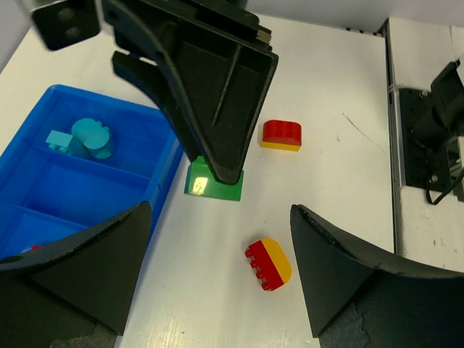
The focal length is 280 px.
Q1. how far is the red-and-yellow brick at (268, 263) in front of gripper along the direction its pointing
Reply in plain English.
A1. In the pointing direction, the distance still to close between the jaws and the red-and-yellow brick at (268, 263) is 6.7 centimeters.

Q2. I'm aiming for the red-and-yellow brick at (268, 263): left or right from here? Reply in plain English.
A2. To grasp the red-and-yellow brick at (268, 263), the jaws have to slide right.

Q3. Along the gripper's pointing direction, how far is the fingertip plane from the bricks at (83, 138)? Reply in plain English.
A3. Moving straight along its axis, the tool tip reaches the level of the bricks at (83, 138) after 22.2 centimeters.

Q4. The bricks at (83, 138), relative to the gripper: left side or right side? Reply in plain English.
A4. From the hand's current position, the bricks at (83, 138) is to the left.

